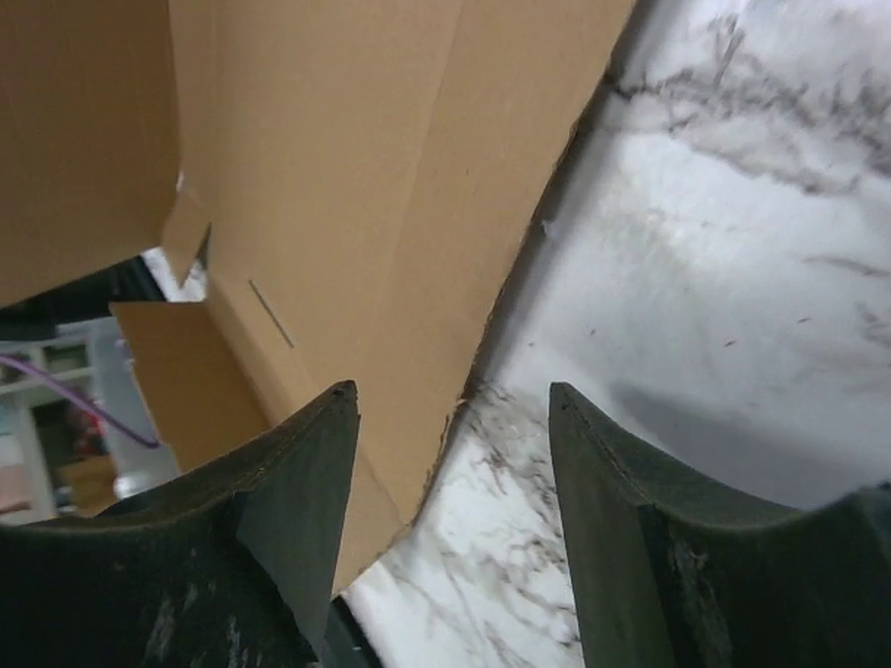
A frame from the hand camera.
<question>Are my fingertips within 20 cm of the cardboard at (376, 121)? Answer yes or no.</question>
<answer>Yes.</answer>
